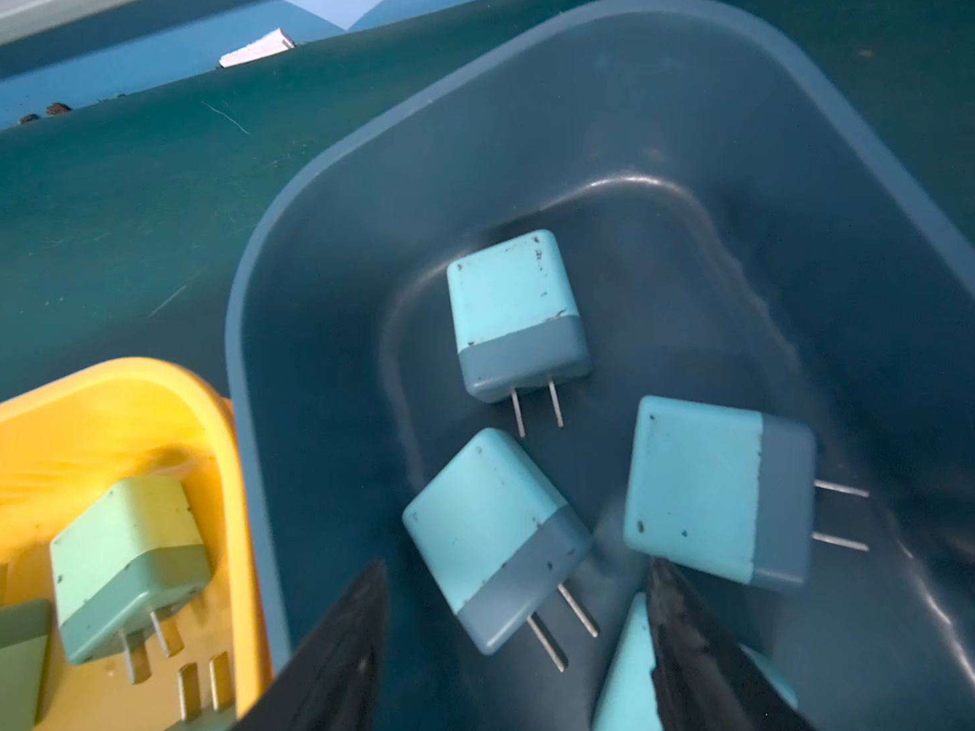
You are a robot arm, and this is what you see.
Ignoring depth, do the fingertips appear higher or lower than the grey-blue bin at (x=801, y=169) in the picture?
lower
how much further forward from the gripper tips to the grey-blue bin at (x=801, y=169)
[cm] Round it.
about 6 centimetres
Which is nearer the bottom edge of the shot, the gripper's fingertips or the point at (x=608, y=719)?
the point at (x=608, y=719)
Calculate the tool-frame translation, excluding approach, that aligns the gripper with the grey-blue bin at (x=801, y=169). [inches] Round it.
right: 3 inches and up: 3 inches
